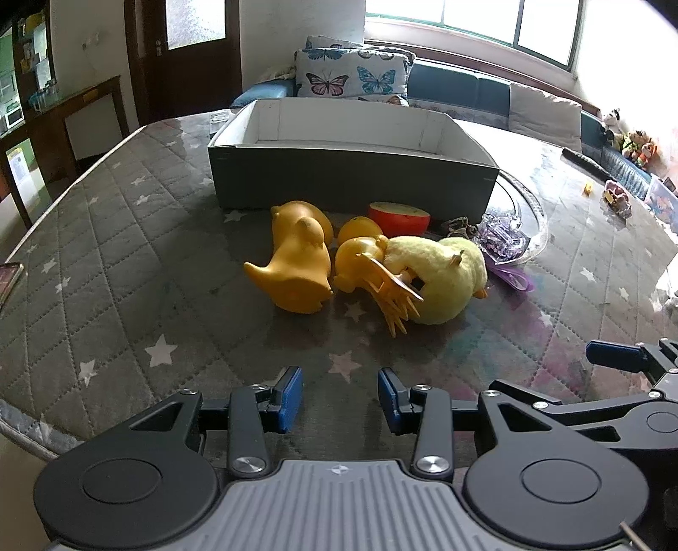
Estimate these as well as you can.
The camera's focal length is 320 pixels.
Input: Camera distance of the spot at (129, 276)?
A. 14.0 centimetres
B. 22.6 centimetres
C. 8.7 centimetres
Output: B
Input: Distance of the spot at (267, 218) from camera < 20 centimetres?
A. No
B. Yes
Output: A
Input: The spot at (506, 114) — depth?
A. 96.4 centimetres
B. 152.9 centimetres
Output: B
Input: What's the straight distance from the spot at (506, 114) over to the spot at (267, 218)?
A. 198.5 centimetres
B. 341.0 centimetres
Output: A
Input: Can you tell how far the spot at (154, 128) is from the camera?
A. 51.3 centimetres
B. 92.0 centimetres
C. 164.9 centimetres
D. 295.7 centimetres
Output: A
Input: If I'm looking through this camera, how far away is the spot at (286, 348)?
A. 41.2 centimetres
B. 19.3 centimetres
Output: B
